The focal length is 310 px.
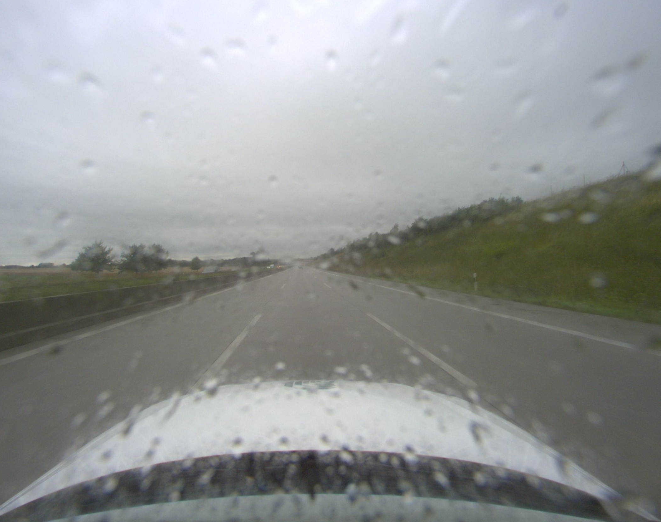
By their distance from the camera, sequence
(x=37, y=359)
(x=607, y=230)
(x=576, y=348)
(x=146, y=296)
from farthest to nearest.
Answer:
1. (x=607, y=230)
2. (x=146, y=296)
3. (x=576, y=348)
4. (x=37, y=359)

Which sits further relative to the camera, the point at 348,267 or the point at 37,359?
the point at 348,267

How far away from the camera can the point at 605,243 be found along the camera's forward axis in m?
18.2

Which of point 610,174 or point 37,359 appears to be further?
point 610,174

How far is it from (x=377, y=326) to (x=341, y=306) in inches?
154

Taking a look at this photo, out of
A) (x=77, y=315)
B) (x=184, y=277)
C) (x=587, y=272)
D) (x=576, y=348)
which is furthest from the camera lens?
(x=184, y=277)

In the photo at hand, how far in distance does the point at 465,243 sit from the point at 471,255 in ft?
22.2

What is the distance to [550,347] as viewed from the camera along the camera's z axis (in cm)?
592

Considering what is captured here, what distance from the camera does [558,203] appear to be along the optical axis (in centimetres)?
3190

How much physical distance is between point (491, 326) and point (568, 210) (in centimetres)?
2680

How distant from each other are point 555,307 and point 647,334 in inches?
171

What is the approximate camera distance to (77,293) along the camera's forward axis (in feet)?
25.3

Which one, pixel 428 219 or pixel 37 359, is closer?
pixel 37 359

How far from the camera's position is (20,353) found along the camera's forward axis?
5099mm

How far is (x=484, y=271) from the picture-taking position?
23714 mm

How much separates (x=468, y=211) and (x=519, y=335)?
159ft

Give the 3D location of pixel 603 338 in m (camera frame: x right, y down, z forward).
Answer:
(5.45, 1.54, 6.64)

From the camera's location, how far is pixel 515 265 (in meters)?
22.0

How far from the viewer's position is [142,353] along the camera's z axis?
5.24m

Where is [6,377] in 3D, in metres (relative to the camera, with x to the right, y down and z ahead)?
(-4.69, 1.67, 4.01)

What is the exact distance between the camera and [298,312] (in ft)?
33.2

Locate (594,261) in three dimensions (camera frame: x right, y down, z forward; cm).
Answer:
(1332, 7, 1676)

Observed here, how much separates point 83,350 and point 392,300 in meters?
10.8
